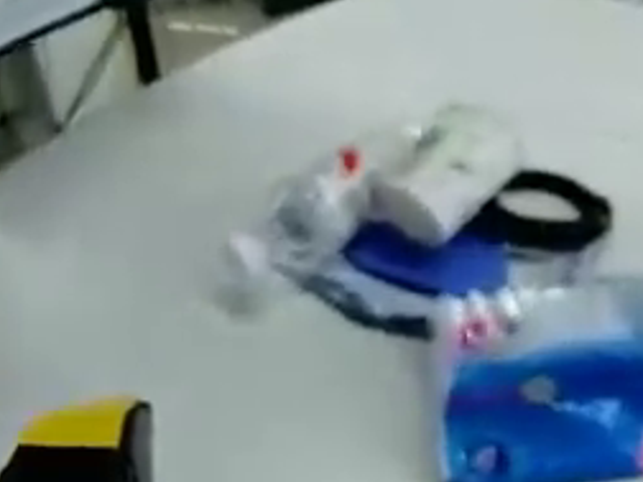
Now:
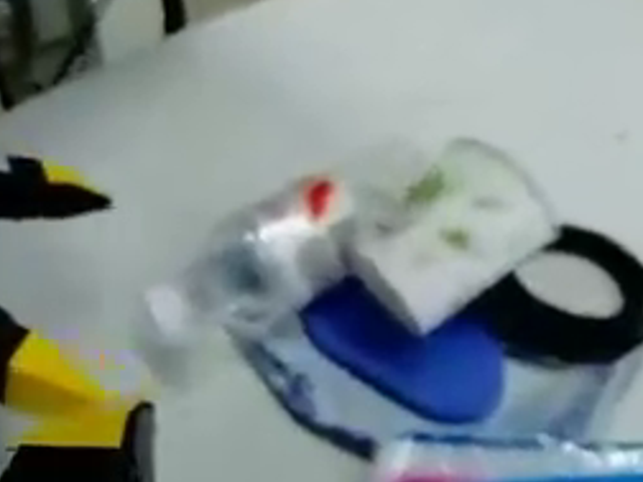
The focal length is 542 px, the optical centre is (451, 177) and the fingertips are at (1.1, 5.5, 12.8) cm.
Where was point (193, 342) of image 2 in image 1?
[259, 284]
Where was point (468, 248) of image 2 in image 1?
[468, 172]
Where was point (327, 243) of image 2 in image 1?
[361, 191]
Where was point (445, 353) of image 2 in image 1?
[458, 258]
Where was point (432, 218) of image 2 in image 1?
[439, 155]
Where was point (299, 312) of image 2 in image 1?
[341, 249]
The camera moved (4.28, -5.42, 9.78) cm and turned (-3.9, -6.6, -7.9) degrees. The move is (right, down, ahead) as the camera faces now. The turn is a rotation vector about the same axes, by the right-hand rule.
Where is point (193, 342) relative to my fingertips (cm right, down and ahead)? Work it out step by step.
Match in image 1: (259, 284)
Lens distortion: too large to triangulate
Estimated depth ≈ 25.6 cm
Right of the camera ≈ -13.8 cm
Down from the camera ≈ 8.8 cm
From the fingertips = (right, down, depth) - fingertips = (-13.8, 8.8, 25.6) - (1.1, 5.5, 12.8) = (-14.9, 3.3, 12.8) cm
Would the fingertips close on that exact spot? no
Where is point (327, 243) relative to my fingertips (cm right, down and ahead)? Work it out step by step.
Match in image 1: (361, 191)
Lens distortion: small
Without the rotation = (361, 191) rotated by (3.9, 6.6, 7.9) degrees = (425, 146)
Shift in x = 425 - 327 = 98 px
Pixels from centre = 425 - 451 = -26 px
Depth = (focal length × move right - pixels from centre × move ahead) / shift = (542 × 4.28 - (-26) × 9.78) / 98 = (2319.76 - (-254.28)) / 98 = 2574.04 / 98 = 26.3 cm
Right of the camera ≈ -6.1 cm
Down from the camera ≈ 3.3 cm
From the fingertips = (right, down, depth) - fingertips = (-6.1, 3.3, 26.3) - (1.1, 5.5, 12.8) = (-7.2, -2.2, 13.5) cm
Would the fingertips close on that exact spot? no
